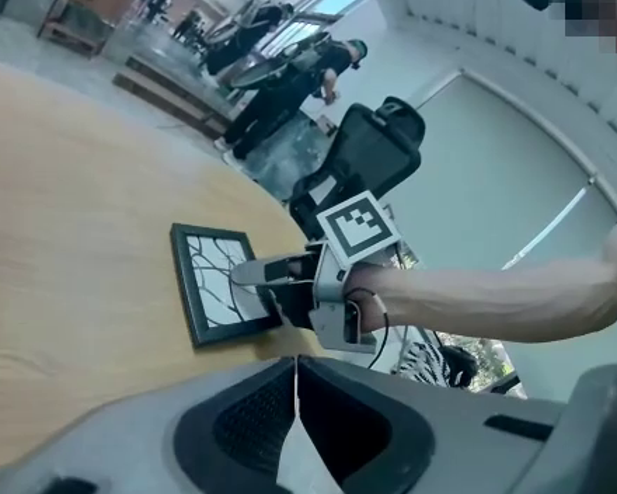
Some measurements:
Query: Is point [132, 337] farther from the camera than point [412, 121], or is it the other way around?
Result: point [412, 121]
Query: Which one is closer up, point [133, 111] or point [250, 208]?
Result: point [250, 208]
Query: So is point [152, 84] further from the camera than 0.7 metres, would you say? (yes/no)
Result: yes
Query: distance point [412, 121] and point [132, 337]
A rough figure will do.
Result: 1.10 metres
